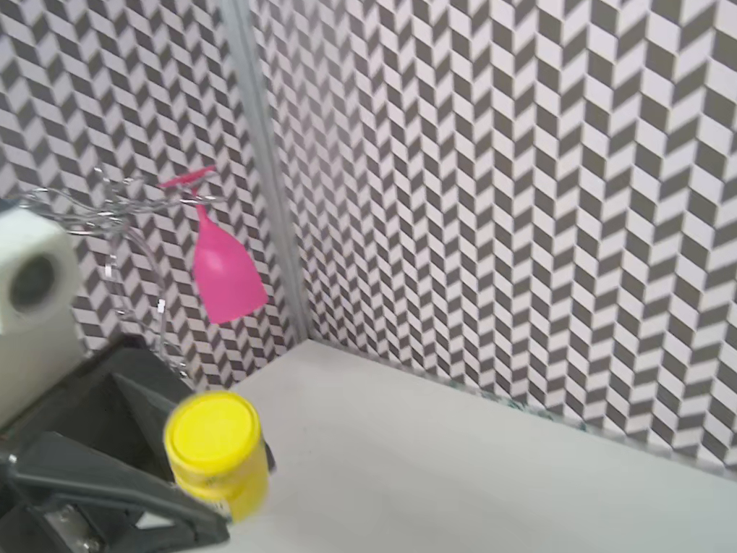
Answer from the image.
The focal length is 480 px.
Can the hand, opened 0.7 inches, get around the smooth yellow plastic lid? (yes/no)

No.

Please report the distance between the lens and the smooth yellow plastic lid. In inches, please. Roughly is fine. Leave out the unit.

7

